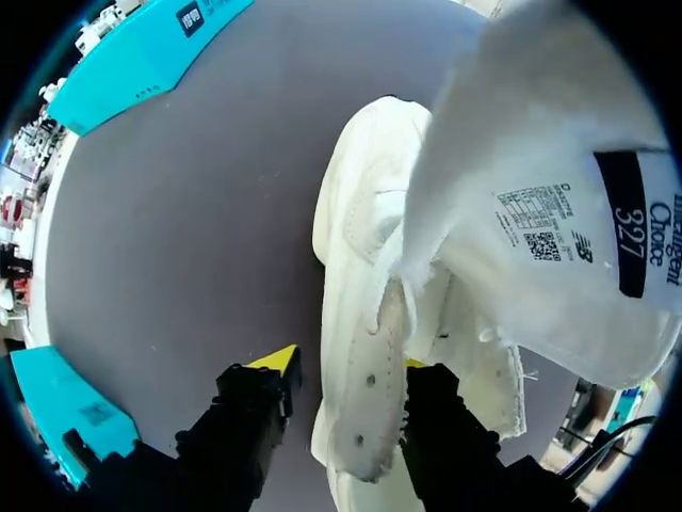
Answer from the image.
What distance is the spot at column 427, row 82 from the camera at?
[A] 9.3 cm [B] 18.1 cm [C] 4.8 cm [D] 2.5 cm

B

Which of the spot at column 311, row 190 or the spot at column 293, row 364 is the shorter distance from the camera?
[A] the spot at column 293, row 364 [B] the spot at column 311, row 190

A

Quick sanity check: the spot at column 195, row 368 more than 6.9 cm out from the camera?
[A] No [B] Yes

B

Judging from the image, how far is the spot at column 311, row 190 from the spot at column 427, row 82?
[A] 19.4 cm [B] 10.4 cm [C] 36.0 cm [D] 67.0 cm

A

